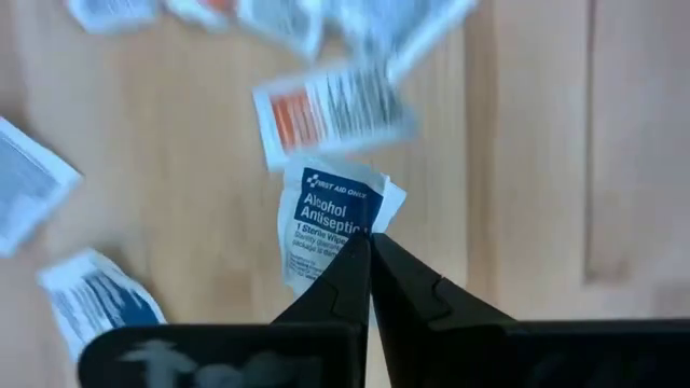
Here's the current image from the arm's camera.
Camera-to-spot at (66, 254) range?
15.3 cm
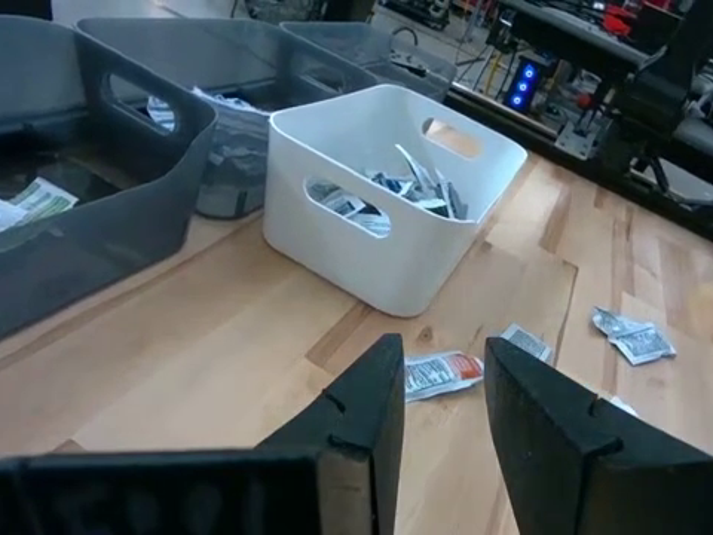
Camera-to-spot at (161, 70) range?
38.9 cm
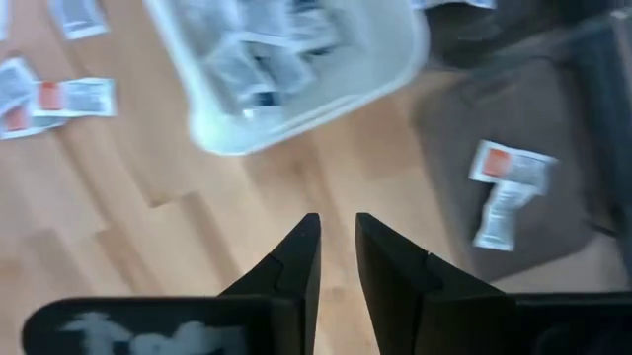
Camera-to-spot at (286, 110) range?
25.4 cm
